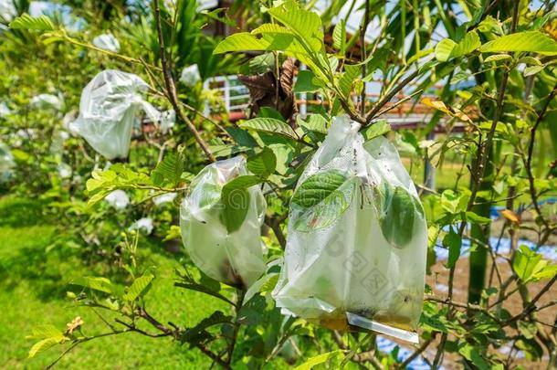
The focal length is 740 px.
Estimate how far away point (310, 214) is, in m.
0.877
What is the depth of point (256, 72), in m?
1.346
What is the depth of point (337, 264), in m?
0.922
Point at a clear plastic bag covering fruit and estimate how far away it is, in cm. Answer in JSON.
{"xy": [355, 239], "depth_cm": 93.7}
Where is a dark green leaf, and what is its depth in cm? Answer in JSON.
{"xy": [322, 199], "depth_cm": 87.5}
